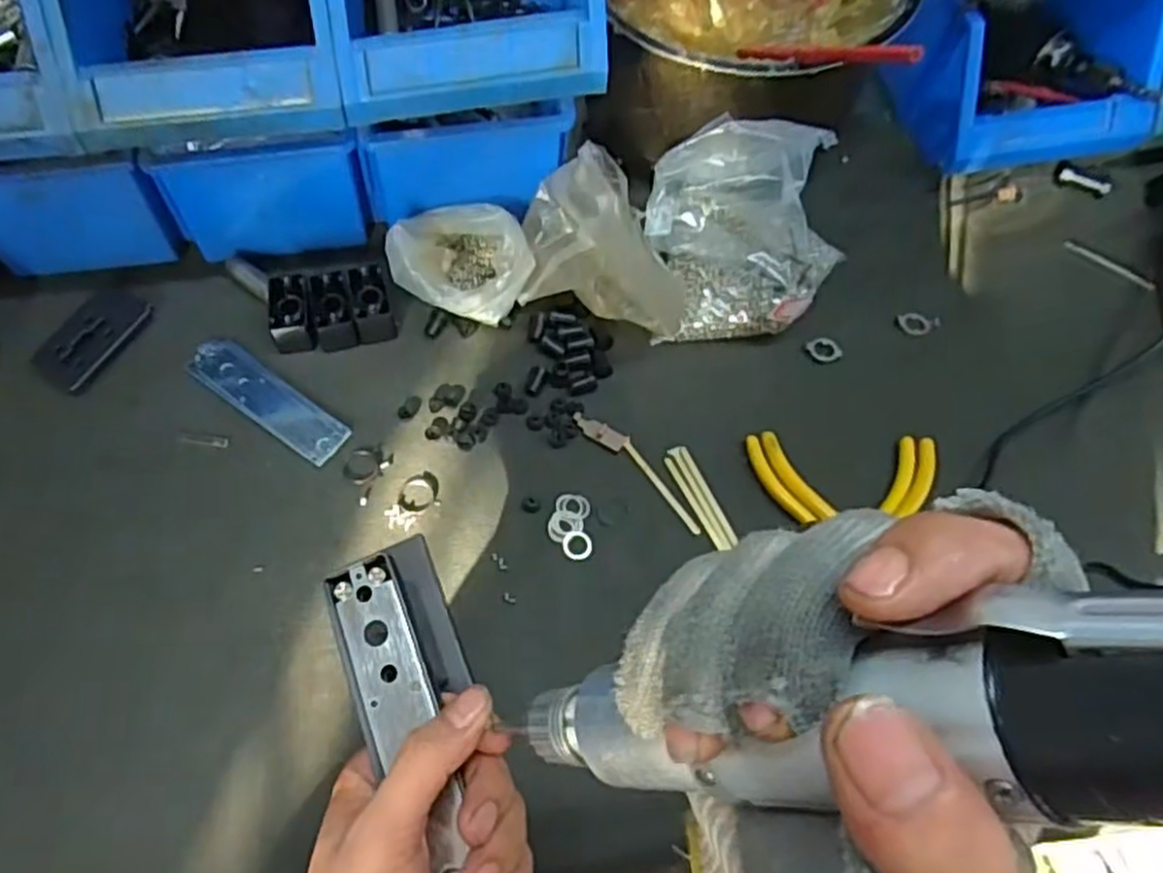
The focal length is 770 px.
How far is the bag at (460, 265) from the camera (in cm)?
57.8
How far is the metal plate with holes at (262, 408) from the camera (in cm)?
56.0
